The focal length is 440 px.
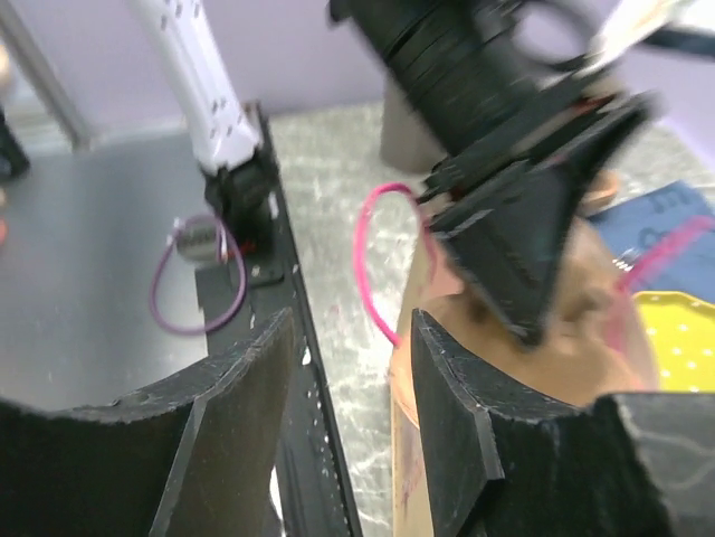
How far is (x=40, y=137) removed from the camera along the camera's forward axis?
72.7cm

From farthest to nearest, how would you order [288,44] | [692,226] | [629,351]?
[288,44] > [692,226] > [629,351]

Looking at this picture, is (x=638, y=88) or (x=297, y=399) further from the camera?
(x=638, y=88)

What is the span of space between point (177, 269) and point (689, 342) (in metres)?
0.665

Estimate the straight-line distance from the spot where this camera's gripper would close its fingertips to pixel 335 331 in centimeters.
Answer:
40.6

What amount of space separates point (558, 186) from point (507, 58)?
0.060 meters

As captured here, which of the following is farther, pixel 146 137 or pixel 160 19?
pixel 146 137

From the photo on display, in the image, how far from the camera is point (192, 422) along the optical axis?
0.066m

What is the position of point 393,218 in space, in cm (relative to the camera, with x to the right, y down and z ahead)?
(4.2, -7.1, 65.6)

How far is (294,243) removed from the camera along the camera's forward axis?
62.8 cm

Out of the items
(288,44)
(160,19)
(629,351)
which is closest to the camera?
(629,351)

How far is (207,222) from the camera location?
2.078ft

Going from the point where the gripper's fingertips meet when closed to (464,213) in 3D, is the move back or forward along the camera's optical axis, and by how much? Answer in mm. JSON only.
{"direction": "forward", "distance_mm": 41}

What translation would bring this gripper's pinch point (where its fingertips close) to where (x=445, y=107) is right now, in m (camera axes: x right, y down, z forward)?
(0.041, -0.090, 0.049)

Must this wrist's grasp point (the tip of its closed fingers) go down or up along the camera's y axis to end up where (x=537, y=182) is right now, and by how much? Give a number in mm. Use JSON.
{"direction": "up", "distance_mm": 54}

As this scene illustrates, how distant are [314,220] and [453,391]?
586 mm

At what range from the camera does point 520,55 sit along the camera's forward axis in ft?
0.642

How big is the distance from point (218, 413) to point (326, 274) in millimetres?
522

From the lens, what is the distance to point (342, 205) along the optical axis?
0.670 metres

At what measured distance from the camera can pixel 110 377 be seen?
506mm

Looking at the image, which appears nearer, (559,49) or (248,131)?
(248,131)

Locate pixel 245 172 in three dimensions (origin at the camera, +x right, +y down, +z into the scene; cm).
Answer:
(-14.0, -10.8, 51.0)

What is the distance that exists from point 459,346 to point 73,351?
565mm

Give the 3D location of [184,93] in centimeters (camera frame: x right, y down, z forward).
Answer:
(-18.2, -17.4, 43.9)

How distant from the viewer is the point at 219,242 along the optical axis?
0.608 meters

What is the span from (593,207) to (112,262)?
2.212 ft

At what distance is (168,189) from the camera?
0.678 metres
